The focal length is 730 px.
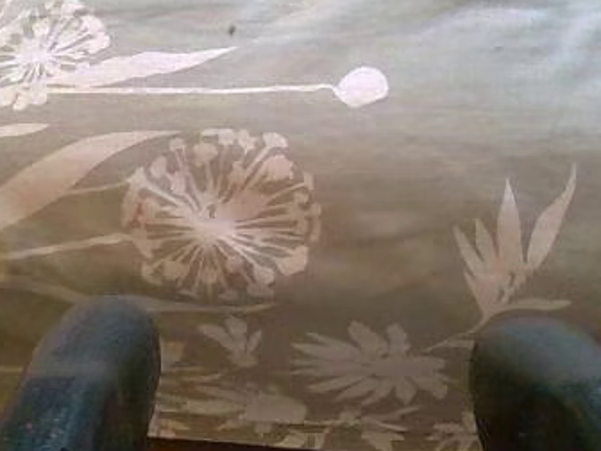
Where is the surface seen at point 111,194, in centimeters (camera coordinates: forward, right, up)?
(32.4, -8.4, 1.4)

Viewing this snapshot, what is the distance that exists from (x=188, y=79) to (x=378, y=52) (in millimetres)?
85

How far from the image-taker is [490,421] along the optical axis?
0.097 metres

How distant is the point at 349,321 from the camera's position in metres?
0.344

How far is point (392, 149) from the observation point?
315 millimetres

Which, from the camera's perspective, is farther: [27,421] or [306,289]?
[306,289]

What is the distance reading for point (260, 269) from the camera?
0.324 m

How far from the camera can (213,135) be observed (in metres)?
0.323

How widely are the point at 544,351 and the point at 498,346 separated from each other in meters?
0.011

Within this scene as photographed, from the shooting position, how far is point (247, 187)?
32.0 centimetres

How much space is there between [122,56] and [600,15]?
8.43 inches

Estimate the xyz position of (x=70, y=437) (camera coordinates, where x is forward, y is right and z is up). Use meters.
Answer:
(0.063, -0.021, -0.019)

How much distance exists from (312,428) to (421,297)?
176mm

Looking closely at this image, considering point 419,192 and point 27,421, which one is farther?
point 419,192

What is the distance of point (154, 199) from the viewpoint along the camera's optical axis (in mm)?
323

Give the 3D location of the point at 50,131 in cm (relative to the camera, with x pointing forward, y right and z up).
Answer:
(32.9, -11.3, 4.2)

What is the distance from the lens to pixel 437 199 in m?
0.312

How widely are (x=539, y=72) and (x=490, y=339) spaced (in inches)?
9.86

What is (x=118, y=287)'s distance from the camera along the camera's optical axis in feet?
1.108

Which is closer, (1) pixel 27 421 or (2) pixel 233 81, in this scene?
(1) pixel 27 421

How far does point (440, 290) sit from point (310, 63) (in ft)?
0.379
